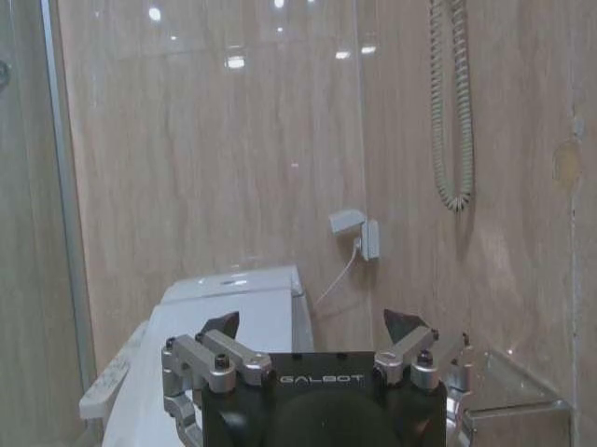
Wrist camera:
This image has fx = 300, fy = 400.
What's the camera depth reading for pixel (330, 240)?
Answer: about 102.8 centimetres
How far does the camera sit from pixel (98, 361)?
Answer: about 100.7 centimetres
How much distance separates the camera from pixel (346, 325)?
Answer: about 105.4 centimetres
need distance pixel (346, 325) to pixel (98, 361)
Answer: about 84.9 centimetres
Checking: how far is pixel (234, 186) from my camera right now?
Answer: about 100.7 centimetres
